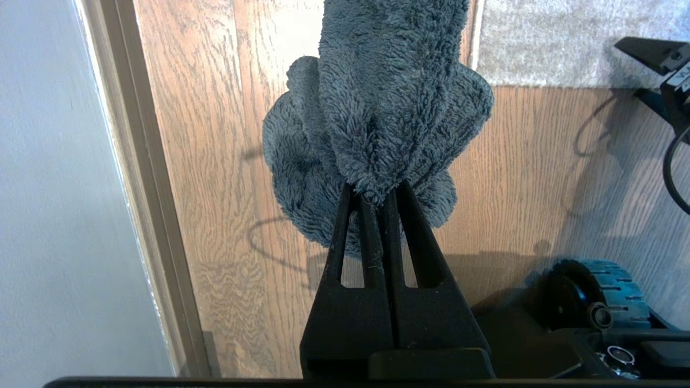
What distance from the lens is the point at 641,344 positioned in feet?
1.207

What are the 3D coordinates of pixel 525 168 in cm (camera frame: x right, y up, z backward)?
(25.0, 4.3, -48.7)

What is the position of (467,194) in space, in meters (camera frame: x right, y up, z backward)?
(0.174, 0.008, -0.504)

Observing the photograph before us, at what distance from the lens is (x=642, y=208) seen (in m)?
0.509

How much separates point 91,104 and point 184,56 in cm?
12.2

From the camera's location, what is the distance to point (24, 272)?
298 mm

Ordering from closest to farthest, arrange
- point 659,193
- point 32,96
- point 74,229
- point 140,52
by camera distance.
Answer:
point 32,96
point 74,229
point 140,52
point 659,193

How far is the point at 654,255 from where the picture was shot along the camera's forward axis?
540 mm

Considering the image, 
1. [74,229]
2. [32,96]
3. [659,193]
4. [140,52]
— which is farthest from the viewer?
[659,193]

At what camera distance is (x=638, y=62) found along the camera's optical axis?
0.421m

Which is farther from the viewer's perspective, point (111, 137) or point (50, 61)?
point (111, 137)

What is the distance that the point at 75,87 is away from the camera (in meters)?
0.344

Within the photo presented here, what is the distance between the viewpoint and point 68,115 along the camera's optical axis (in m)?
0.337

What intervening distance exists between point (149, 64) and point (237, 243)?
27.2cm

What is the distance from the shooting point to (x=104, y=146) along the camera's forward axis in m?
0.389

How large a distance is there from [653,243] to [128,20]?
77.8cm

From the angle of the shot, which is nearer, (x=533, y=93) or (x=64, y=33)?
(x=64, y=33)

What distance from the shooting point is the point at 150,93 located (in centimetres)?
44.6

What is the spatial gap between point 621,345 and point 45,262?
22.86 inches

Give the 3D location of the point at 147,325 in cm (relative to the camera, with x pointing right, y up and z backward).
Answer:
(-27.6, -17.4, -48.5)

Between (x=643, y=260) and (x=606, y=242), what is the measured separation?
7.4 centimetres

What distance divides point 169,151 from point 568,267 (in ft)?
1.923

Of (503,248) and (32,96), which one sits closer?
(32,96)
